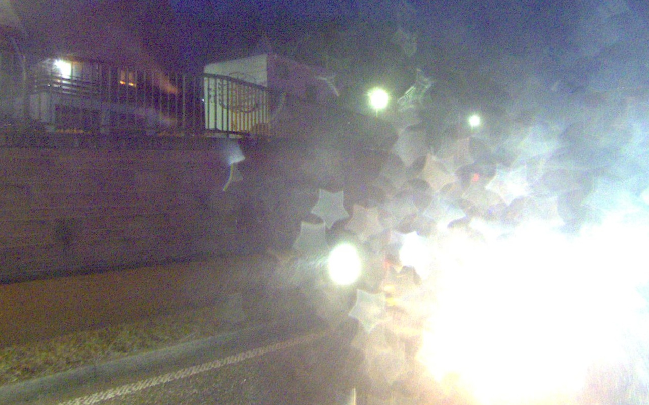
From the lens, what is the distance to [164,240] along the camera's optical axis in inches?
281

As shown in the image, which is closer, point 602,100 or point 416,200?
point 416,200

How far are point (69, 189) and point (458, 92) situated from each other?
34.8 metres

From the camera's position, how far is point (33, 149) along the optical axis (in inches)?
230

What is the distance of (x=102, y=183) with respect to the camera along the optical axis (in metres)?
6.46

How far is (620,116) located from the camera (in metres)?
25.7

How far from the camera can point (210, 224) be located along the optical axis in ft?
25.3

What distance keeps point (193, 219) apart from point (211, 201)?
1.31ft

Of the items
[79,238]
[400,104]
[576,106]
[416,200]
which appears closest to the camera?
[416,200]

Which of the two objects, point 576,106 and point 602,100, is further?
point 576,106

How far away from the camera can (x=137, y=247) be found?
6.83 m

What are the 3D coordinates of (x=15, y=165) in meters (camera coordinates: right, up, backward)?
(-3.74, 0.42, -5.69)

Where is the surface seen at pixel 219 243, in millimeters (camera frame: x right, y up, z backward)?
(-1667, -617, -7815)

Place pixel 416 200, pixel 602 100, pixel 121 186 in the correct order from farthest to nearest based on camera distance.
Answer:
1. pixel 602 100
2. pixel 121 186
3. pixel 416 200

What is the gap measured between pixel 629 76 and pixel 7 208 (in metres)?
27.6

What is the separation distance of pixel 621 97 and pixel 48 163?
87.8 ft

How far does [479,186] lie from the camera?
5763mm

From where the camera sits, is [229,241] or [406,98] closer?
[229,241]

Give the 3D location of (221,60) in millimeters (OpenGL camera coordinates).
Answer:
(-2995, 3942, -14085)

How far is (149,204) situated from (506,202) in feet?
15.2

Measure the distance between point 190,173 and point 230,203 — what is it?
87cm

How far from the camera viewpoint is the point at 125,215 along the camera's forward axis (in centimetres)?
669

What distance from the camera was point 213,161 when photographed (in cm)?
774
